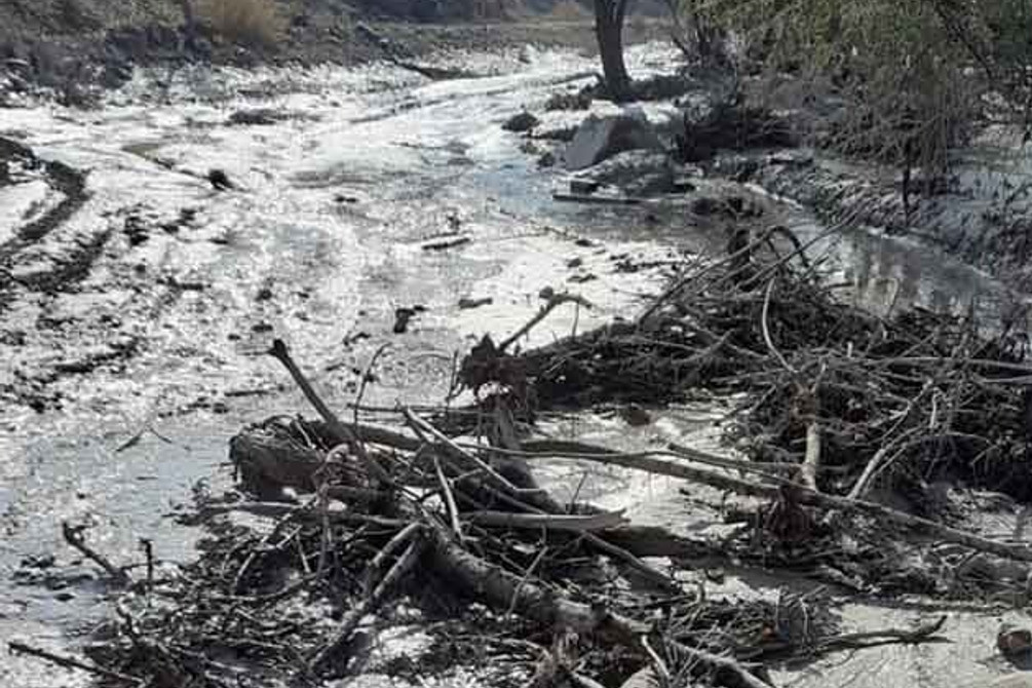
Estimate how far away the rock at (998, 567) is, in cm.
601.2
